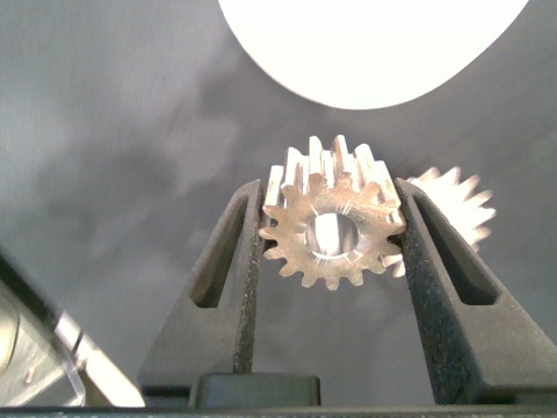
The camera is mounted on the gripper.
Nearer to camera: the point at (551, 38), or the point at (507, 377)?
point at (507, 377)
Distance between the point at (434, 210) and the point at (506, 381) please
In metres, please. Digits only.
0.048
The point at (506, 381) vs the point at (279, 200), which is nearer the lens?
point at (506, 381)
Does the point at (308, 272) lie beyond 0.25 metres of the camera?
no
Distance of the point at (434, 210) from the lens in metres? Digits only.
0.099
